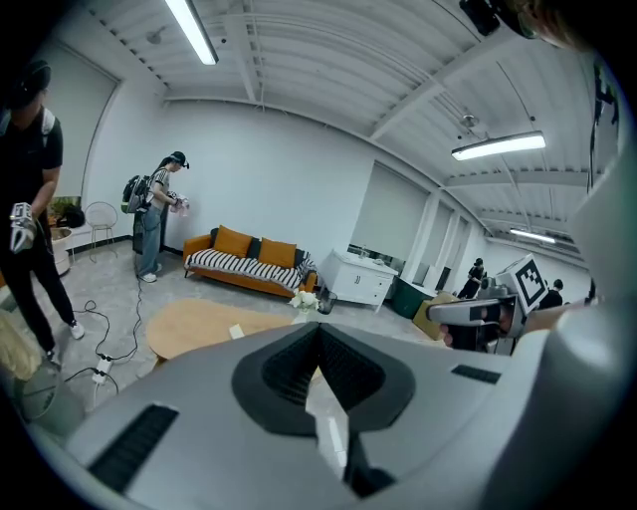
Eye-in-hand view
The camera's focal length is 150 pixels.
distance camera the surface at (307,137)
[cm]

201.0 centimeters.

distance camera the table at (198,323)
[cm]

65.7 centimeters.

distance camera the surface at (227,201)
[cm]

200.2 centimeters.

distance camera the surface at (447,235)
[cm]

317.2 centimeters.

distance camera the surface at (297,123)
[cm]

191.9 centimeters.

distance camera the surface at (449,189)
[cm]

243.7 centimeters.

